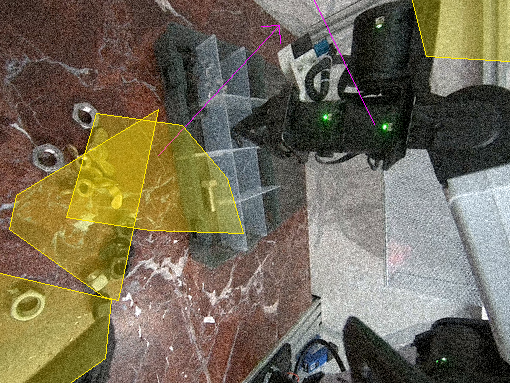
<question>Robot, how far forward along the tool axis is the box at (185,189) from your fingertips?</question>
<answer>0.232 meters</answer>
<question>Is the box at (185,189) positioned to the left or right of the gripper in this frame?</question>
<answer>left</answer>
